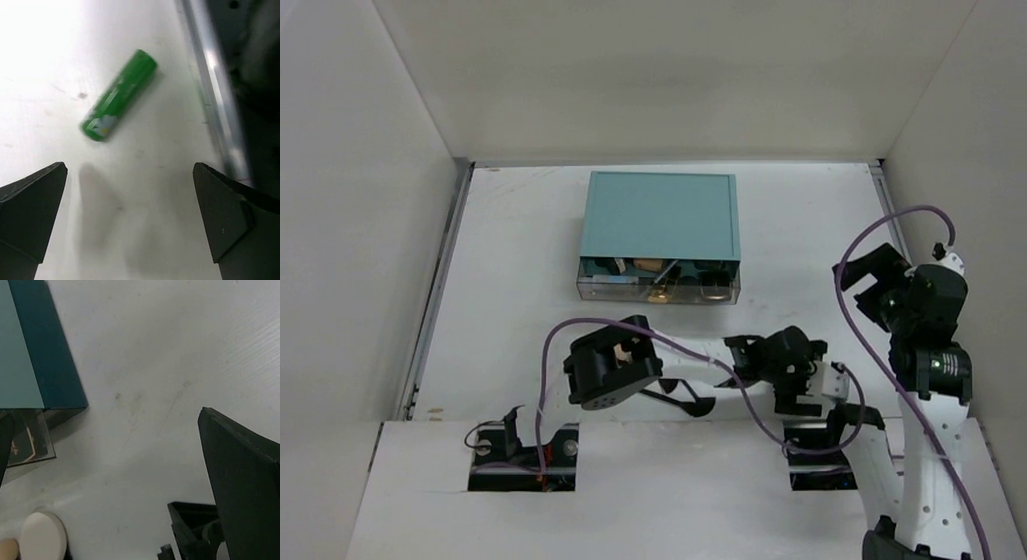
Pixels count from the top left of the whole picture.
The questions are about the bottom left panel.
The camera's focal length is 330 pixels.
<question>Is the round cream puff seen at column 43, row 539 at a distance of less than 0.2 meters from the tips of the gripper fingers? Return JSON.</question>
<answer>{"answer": false}</answer>
